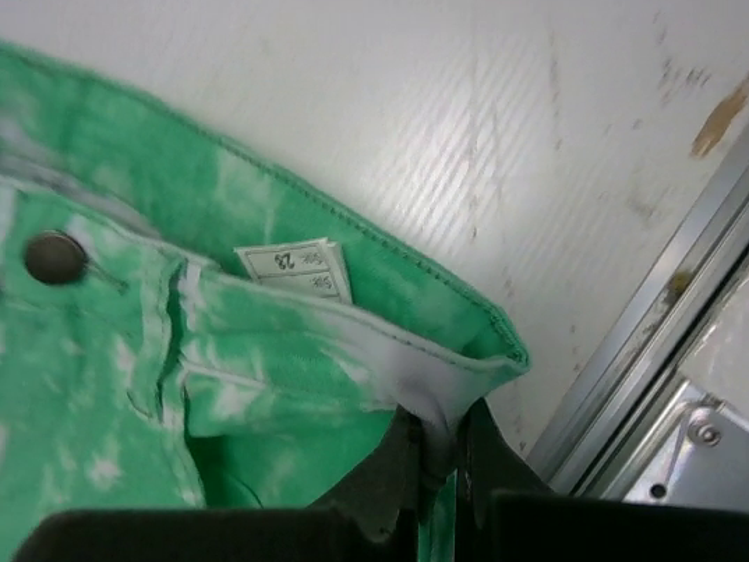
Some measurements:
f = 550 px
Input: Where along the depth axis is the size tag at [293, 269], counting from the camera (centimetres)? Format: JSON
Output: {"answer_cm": 19.4}
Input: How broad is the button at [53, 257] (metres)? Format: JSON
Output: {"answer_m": 0.023}
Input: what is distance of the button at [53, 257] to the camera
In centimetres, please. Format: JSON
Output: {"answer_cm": 19.3}
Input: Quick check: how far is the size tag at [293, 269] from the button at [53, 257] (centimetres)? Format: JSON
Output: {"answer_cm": 8.6}
